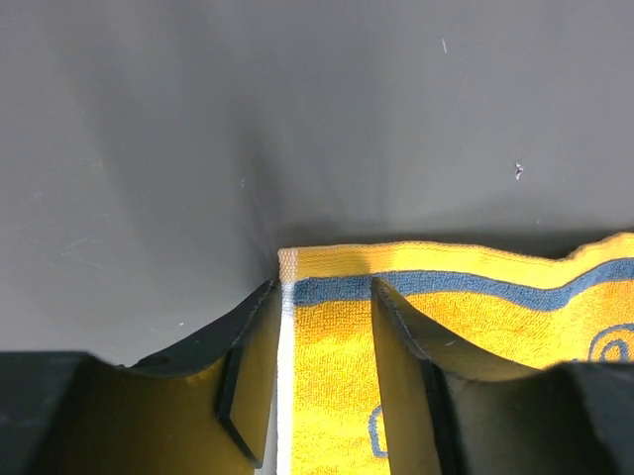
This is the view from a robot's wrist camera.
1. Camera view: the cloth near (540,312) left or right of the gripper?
Right, as far as I can tell.
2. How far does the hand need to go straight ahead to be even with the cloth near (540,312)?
0.9 cm or so.
